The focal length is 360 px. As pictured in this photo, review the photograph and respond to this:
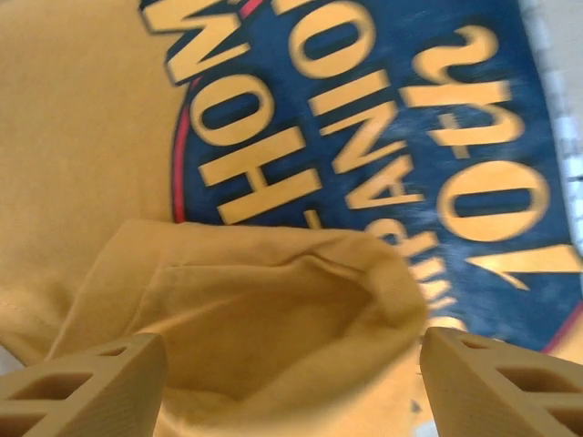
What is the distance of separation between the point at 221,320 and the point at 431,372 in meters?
0.064

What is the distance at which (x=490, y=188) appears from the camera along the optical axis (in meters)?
0.120

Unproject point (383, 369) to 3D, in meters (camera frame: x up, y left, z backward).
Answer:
(-0.047, -0.029, -0.109)

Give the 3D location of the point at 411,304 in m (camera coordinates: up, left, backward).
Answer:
(-0.028, -0.040, -0.114)

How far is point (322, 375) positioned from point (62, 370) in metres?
0.072

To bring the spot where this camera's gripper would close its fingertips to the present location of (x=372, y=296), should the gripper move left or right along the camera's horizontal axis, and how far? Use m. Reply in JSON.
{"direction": "right", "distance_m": 0.026}

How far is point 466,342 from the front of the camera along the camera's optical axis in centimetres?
8.1

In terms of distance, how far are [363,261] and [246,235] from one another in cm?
3.8

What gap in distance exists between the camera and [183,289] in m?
0.111

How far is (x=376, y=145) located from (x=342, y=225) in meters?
0.028

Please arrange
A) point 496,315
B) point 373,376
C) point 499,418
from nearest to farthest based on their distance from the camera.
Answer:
point 499,418 → point 373,376 → point 496,315

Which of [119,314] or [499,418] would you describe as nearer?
[499,418]

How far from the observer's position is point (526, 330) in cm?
13.4

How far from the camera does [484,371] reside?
68 millimetres

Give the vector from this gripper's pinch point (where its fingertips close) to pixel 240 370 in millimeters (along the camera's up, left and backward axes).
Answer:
(-18, 17, -25)

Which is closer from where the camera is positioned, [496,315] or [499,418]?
[499,418]

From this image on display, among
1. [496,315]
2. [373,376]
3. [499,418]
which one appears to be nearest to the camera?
[499,418]

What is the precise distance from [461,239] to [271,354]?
0.250ft

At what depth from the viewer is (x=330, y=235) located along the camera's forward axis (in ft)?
0.371

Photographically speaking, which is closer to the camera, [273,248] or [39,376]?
[39,376]

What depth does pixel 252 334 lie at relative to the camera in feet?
0.386

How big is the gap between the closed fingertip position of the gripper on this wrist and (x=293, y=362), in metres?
0.029

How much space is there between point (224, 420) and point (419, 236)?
88mm

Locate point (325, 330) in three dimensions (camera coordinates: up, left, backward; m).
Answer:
(-0.038, -0.013, -0.118)

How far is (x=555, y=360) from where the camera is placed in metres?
0.071

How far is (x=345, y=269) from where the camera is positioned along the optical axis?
0.112 m

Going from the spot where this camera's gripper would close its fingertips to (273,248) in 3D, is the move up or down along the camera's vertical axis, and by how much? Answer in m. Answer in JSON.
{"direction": "up", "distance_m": 0.024}
